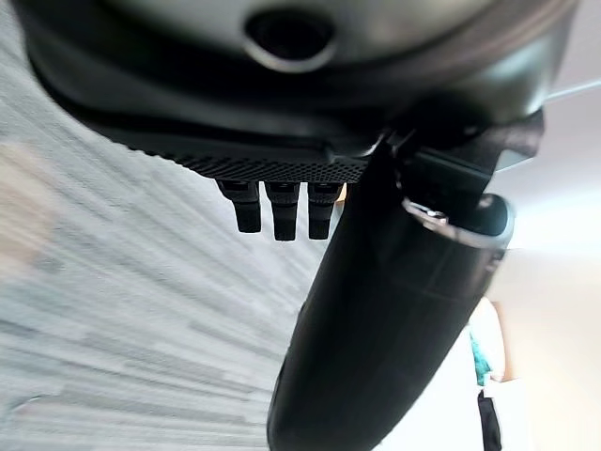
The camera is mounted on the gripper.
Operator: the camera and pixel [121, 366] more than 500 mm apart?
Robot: yes
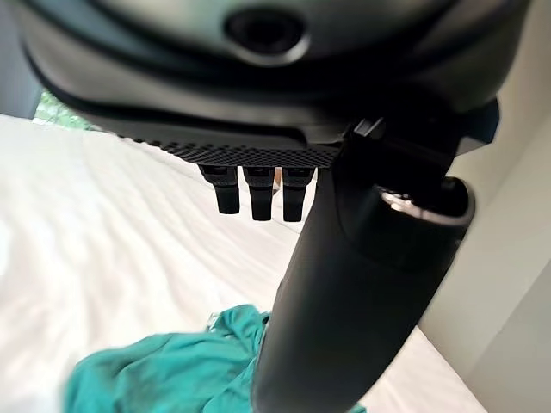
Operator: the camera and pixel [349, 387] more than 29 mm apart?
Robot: yes
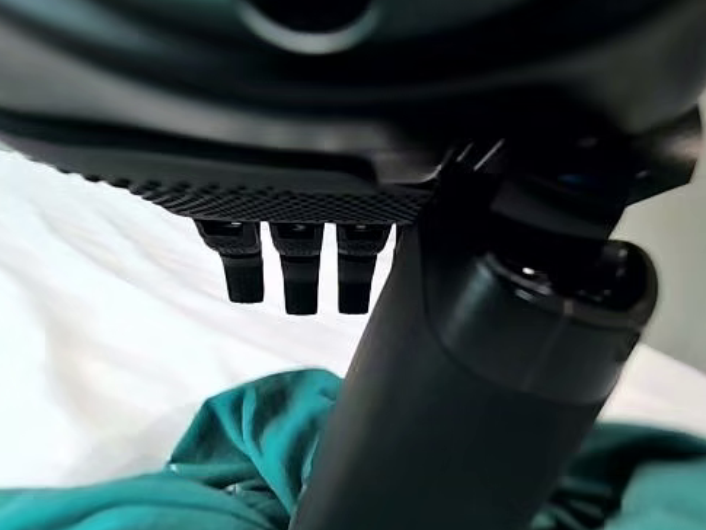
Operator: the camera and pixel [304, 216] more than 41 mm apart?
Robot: yes
